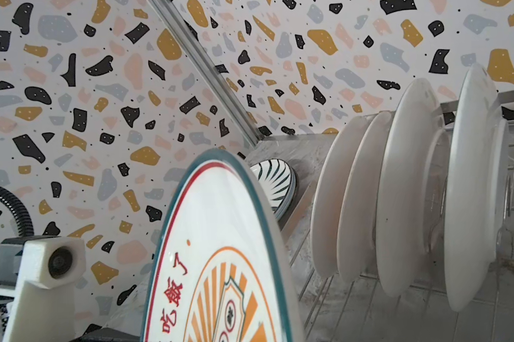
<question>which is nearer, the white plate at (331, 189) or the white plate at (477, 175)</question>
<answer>The white plate at (477, 175).</answer>
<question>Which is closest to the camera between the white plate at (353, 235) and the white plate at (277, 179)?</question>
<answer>The white plate at (353, 235).</answer>
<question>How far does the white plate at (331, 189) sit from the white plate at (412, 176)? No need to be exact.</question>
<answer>About 9 cm.</answer>
